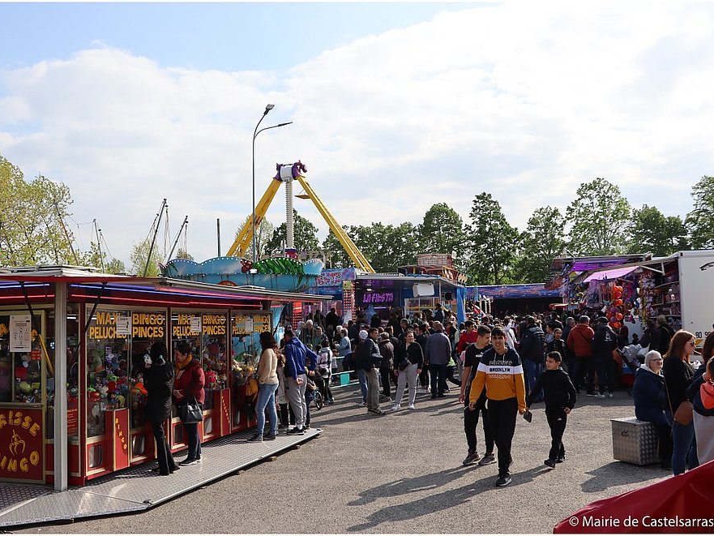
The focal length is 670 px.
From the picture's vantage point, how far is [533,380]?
1346 cm

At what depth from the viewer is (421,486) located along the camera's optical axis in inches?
298

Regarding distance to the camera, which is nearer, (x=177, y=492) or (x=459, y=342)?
(x=177, y=492)

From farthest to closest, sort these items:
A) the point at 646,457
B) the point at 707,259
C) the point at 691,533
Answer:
the point at 707,259 > the point at 646,457 > the point at 691,533

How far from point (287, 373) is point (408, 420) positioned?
2.60m

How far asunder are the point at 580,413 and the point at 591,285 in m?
14.1

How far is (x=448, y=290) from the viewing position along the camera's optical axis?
35.1 m

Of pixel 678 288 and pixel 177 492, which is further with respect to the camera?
pixel 678 288

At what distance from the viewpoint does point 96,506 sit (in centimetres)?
678

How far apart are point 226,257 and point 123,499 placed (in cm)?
1854

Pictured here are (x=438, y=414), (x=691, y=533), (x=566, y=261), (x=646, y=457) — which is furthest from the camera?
(x=566, y=261)

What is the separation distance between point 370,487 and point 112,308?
380cm

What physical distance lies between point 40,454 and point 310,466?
3.27 metres

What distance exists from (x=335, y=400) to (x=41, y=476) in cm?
824

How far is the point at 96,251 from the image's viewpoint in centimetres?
3891

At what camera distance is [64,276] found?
262 inches

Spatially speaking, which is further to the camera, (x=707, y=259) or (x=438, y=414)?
(x=707, y=259)

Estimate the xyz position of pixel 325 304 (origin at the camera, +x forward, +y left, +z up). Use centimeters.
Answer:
(2762, 131, -150)

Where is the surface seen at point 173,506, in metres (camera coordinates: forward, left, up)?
(6.96, 1.92, -2.49)

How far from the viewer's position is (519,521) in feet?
20.4

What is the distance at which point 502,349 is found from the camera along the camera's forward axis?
7.76 metres

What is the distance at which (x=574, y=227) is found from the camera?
6343cm

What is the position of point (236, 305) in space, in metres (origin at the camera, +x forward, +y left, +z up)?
(11.22, 2.03, -0.63)
